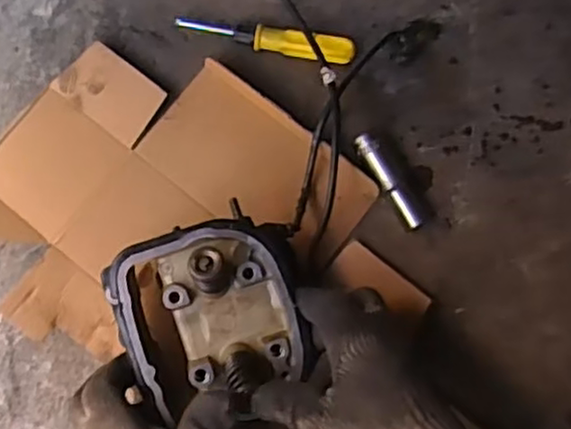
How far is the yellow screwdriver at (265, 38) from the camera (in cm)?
49.6
